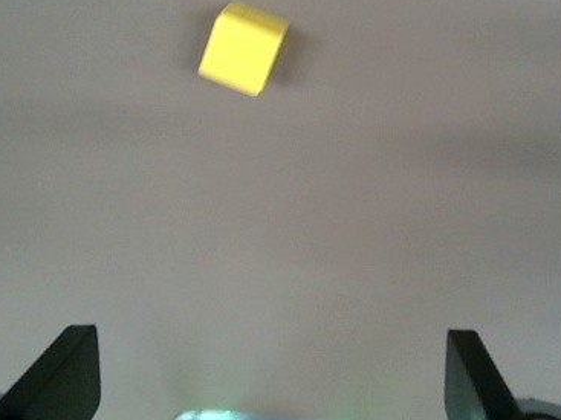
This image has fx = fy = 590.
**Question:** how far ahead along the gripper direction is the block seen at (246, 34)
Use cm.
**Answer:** 29.2

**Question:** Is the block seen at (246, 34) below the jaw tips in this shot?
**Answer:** no

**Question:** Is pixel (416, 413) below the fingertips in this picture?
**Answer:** yes

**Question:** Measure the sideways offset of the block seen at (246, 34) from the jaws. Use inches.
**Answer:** 1.5 left

